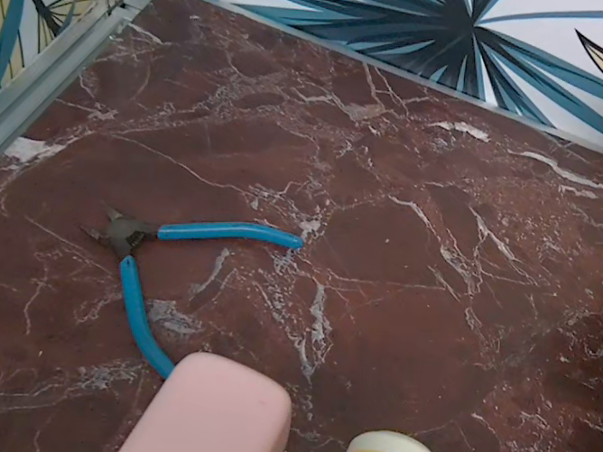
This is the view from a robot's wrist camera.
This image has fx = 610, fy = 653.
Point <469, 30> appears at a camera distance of 21.6 in.
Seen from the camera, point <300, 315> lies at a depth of 15.8 in.
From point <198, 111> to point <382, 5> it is 7.6 in.
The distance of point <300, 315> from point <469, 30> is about 12.2 in.
